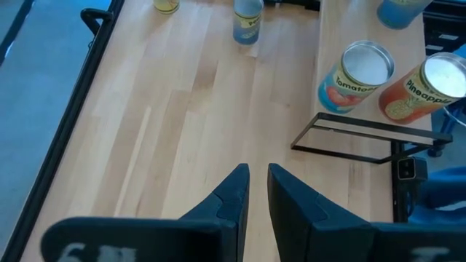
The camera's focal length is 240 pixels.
**Question:** Suppose a grasp at the current spot misses the pineapple can near 426,87. Seen from the camera, which side of the empty grasp is the pineapple can near 426,87 on, left or right?
**Answer:** right

**Question:** If I draw an arrow from the gripper to the pineapple can near 426,87, does it point left or right?
**Answer:** right

